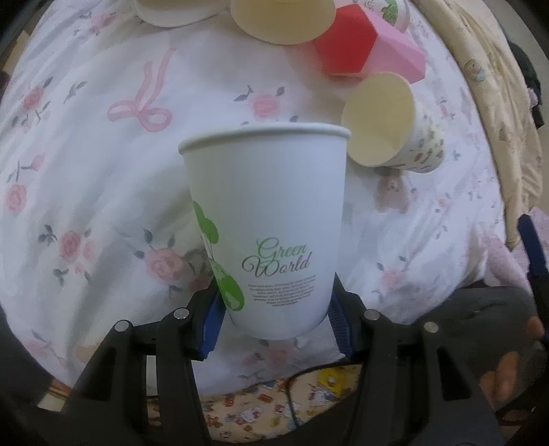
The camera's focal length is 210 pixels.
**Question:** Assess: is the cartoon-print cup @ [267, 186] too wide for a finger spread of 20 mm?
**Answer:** yep

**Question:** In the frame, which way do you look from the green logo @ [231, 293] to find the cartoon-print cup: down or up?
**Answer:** up

